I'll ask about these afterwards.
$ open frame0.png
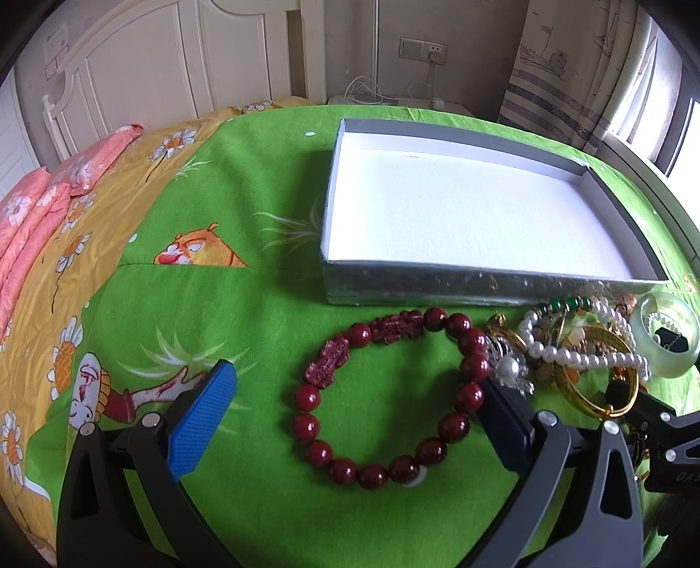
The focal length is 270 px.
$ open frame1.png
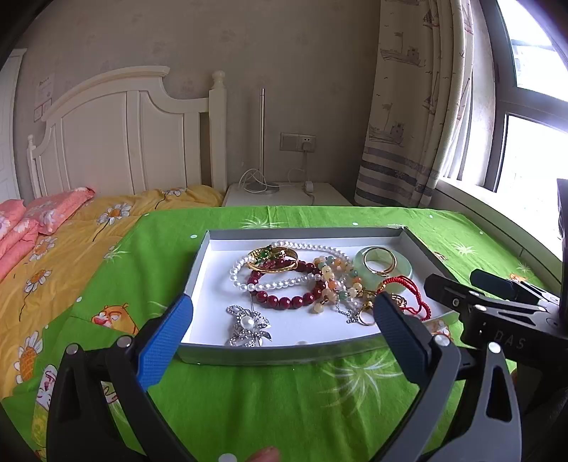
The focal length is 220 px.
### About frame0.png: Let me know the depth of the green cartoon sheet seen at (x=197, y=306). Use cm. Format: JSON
{"answer_cm": 13.2}

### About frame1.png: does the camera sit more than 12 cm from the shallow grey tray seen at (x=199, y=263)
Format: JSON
{"answer": true}

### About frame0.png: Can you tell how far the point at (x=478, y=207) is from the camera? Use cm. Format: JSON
{"answer_cm": 17.5}

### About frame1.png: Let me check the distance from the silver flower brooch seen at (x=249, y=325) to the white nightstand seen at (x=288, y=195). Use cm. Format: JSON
{"answer_cm": 76.8}

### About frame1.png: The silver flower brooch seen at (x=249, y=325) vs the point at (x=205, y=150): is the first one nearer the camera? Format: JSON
{"answer": true}

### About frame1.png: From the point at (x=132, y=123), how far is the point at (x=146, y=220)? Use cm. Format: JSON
{"answer_cm": 82.7}

